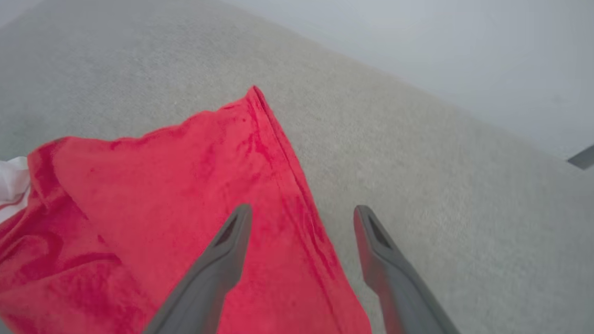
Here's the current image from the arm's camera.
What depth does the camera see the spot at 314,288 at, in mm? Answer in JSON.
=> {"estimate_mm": 198}
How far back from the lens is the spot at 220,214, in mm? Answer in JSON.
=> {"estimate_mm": 219}
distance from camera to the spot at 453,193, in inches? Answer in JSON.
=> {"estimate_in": 9.8}
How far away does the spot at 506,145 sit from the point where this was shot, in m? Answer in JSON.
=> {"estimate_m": 0.285}
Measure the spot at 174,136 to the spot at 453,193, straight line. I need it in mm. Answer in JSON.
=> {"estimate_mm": 283}
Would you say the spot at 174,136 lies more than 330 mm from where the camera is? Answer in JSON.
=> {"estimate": false}
